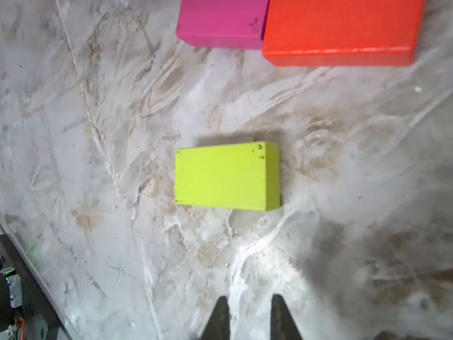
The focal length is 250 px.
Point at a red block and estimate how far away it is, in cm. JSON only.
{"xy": [342, 18], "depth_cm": 9.4}
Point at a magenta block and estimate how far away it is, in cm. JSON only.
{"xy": [224, 4], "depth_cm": 12.5}
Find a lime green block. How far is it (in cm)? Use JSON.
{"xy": [229, 177], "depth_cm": 12.3}
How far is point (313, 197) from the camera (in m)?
0.11
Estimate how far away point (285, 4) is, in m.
0.11
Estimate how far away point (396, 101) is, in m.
0.10
